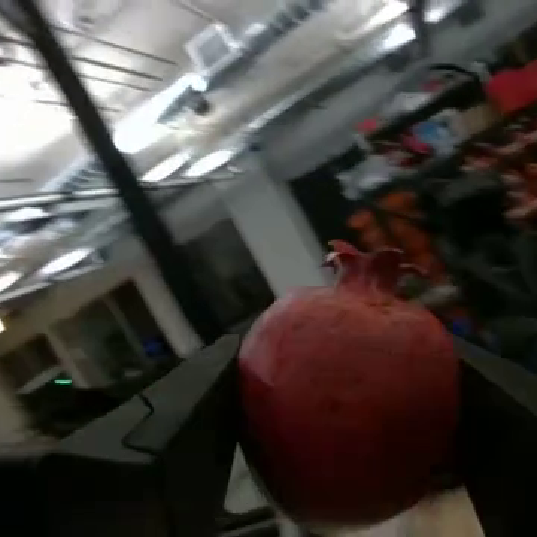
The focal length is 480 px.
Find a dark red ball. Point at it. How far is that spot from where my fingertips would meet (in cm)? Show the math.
Where the fingertips would meet: at (335, 352), depth ~ 10.9 cm
Dark red ball: at (349, 396), depth ~ 8.1 cm
Ahead = object depth - fingertip depth = 8.1 - 10.9 = -2.8 cm
Right of the fingertips ~ 0.0 cm
Down from the fingertips ~ 0.3 cm
Straight-line distance = sqrt(ahead**2 + right**2 + down**2) = sqrt((-2.8)**2 + 0.0**2 + 0.3**2) = 2.8 cm
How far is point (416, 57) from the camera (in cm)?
403.2
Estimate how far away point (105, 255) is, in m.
4.898
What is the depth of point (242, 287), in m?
4.954
